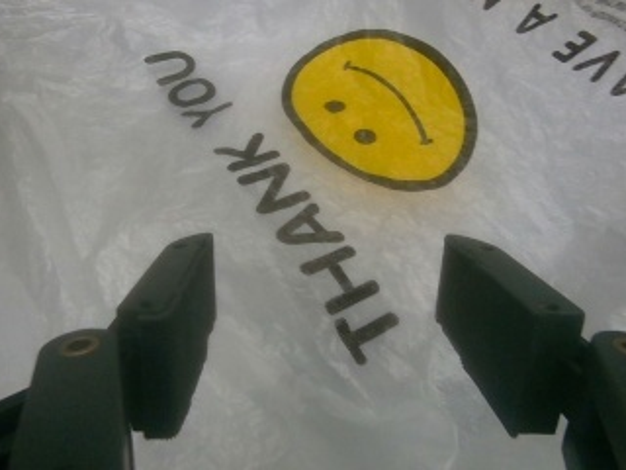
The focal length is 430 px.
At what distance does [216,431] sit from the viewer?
160 millimetres

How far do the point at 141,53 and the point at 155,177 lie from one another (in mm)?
106

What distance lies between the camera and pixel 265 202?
21.5 cm

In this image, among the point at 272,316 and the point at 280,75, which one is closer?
the point at 272,316

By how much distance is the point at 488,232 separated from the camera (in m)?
0.217

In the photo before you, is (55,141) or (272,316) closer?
(272,316)

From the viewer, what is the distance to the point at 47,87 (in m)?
0.244

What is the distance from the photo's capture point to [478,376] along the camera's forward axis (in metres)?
0.087

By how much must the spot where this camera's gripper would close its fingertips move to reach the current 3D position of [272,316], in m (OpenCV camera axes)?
(-0.020, 0.029, 0.074)

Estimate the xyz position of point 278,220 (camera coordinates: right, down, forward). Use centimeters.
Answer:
(-1.7, -0.7, 21.1)

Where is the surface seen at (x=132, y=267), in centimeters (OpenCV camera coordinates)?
(-8.3, 1.5, 19.0)

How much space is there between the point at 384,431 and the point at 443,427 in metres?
0.024

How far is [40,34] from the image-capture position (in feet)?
0.884

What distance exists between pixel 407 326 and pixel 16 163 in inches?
8.37

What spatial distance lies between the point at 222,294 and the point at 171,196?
60 millimetres

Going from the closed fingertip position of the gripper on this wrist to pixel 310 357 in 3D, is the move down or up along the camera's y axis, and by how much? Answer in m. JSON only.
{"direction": "down", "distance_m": 0.045}

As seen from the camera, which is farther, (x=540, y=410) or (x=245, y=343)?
(x=245, y=343)

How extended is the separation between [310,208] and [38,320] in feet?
0.434

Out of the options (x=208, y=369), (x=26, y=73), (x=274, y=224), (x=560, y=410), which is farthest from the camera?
(x=26, y=73)

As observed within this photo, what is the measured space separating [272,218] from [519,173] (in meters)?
0.138

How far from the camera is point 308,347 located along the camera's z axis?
182 millimetres

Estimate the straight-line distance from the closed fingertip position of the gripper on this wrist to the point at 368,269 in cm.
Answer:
9.3

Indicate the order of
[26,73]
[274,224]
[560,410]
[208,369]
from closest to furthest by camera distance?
[560,410] < [208,369] < [274,224] < [26,73]

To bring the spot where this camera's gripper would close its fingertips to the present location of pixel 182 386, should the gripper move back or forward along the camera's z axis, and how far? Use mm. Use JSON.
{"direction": "back", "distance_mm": 39}

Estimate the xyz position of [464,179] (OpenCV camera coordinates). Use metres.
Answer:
(0.080, -0.030, 0.230)

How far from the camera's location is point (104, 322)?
17.6 centimetres

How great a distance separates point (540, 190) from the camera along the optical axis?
23.6 centimetres
